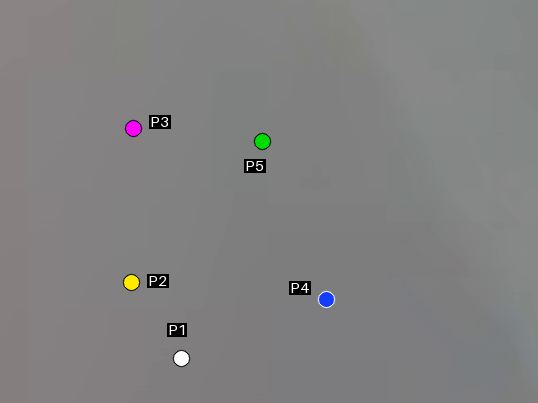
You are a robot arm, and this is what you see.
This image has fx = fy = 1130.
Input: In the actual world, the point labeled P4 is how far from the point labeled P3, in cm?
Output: 9.1
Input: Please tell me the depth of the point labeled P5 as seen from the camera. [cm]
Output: 41.2
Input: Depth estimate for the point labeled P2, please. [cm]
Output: 38.4
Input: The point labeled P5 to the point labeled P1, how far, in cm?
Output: 8.3
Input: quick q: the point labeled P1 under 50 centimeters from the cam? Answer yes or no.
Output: Yes.
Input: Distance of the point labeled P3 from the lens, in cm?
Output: 39.4
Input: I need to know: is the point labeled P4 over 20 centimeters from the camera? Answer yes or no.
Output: Yes.
